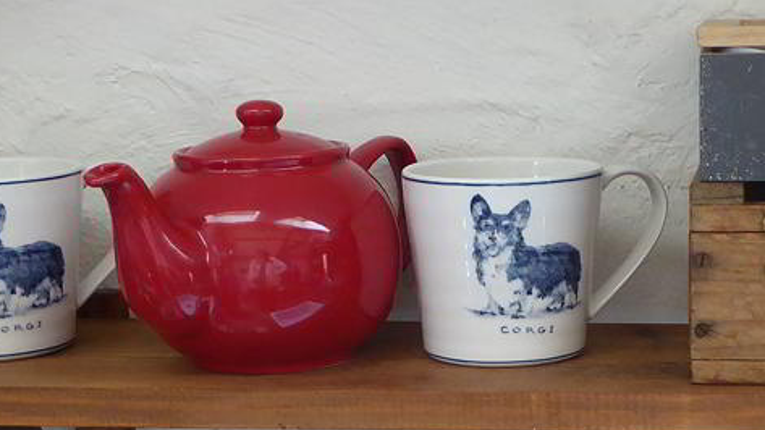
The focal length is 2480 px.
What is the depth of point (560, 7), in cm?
127.7
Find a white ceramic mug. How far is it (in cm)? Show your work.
Position in the image: (513, 254)
Edge pixels: (419, 293), (662, 194)
Apparent size = sqrt((662 - 419)^2 + (293 - 194)^2) = 262 px
Physical size: about 12.3 cm
Distance = focal length * physical size / apparent size = 2480 * 12.3 / 262 = 116.4 cm
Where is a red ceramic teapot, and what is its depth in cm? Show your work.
Position in the image: (259, 248)
Edge pixels: (114, 248), (405, 248)
Apparent size = 405 - 114 = 291 px
Physical size: about 13.6 cm
Distance = focal length * physical size / apparent size = 2480 * 13.6 / 291 = 115.9 cm
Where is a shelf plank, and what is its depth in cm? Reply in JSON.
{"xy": [515, 400], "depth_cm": 113.7}
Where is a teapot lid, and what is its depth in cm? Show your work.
Position in the image: (261, 144)
Edge pixels: (177, 152), (346, 146)
Apparent size = sqrt((346 - 177)^2 + (152 - 146)^2) = 169 px
Physical size: about 8.1 cm
Distance = focal length * physical size / apparent size = 2480 * 8.1 / 169 = 118.9 cm
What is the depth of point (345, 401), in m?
1.147
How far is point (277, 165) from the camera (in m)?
1.161
